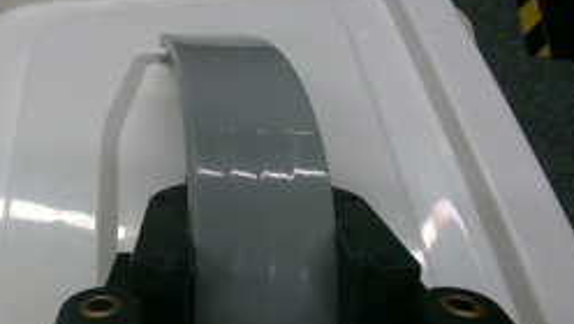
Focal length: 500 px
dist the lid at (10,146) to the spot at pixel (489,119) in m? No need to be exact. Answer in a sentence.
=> The segment joining the lid at (10,146) and the spot at pixel (489,119) has a length of 0.19 metres.
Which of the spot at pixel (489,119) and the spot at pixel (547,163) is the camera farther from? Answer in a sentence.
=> Between the spot at pixel (489,119) and the spot at pixel (547,163), the object deeper in the scene is the spot at pixel (547,163).
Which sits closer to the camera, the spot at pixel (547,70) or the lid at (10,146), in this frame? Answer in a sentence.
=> In the comparison between the spot at pixel (547,70) and the lid at (10,146), the closer to the camera is the lid at (10,146).
